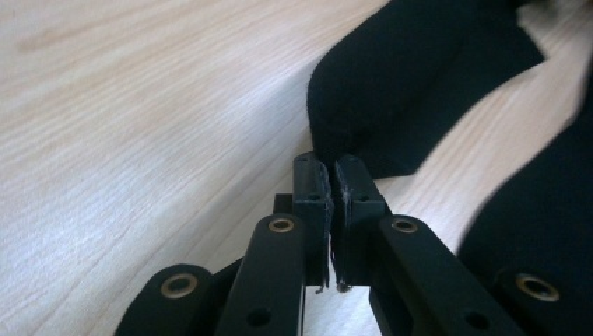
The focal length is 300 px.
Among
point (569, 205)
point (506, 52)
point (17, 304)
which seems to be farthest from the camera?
point (506, 52)

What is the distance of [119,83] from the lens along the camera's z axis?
0.439 ft

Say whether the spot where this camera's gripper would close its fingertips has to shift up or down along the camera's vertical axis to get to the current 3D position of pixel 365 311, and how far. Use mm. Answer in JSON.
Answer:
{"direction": "down", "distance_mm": 49}

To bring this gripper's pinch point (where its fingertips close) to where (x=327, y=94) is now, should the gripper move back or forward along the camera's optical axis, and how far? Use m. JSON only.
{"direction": "forward", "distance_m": 0.032}

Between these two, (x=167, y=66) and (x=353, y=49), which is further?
(x=353, y=49)

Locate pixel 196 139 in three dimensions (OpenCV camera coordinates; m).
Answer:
(-0.043, -0.013, 0.132)

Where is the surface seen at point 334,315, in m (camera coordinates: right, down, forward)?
(0.015, 0.057, 0.117)

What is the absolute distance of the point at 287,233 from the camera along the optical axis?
70mm

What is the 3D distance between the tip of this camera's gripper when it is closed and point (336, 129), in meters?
0.032

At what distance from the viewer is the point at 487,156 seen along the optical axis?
16.0cm

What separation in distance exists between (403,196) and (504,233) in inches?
2.00

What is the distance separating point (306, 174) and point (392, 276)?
4.1cm

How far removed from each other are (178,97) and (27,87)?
0.060 meters

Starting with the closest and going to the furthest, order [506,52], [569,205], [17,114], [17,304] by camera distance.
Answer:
1. [17,304]
2. [17,114]
3. [569,205]
4. [506,52]

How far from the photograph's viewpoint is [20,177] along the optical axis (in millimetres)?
113

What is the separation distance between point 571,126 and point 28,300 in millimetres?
271

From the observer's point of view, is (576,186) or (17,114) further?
(576,186)

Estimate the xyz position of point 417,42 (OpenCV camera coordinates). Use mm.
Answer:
(68, -71, 171)

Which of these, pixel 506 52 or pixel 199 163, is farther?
pixel 506 52

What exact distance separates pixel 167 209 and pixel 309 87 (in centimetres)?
8.5

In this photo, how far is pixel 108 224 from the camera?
0.113 metres

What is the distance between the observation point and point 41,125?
0.396ft

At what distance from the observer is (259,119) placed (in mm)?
141

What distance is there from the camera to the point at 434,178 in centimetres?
14.8

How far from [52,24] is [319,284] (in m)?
0.163

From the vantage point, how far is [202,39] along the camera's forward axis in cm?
15.0

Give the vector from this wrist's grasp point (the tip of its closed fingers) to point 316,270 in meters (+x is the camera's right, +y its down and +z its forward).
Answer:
(-0.004, 0.019, -0.035)
